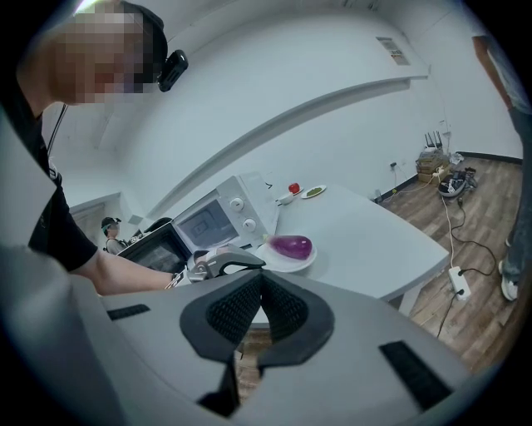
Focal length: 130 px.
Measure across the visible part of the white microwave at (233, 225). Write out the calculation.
Physical size ≈ 23.8 cm
Opposite edges: (211, 192), (246, 245)
Apparent size = √((246 − 211)² + (245 − 192)²) = 64 px
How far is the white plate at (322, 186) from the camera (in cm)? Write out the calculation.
Physical size ≈ 15.1 cm
Opposite edges: (300, 196), (326, 187)
Apparent size = √((326 − 300)² + (196 − 187)²) = 28 px
Depth = focal length × physical size ÷ apparent size = 130 × 15.1 ÷ 28 = 70.1 cm
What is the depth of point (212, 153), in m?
1.33
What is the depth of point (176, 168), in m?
1.45
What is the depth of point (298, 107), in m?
1.10
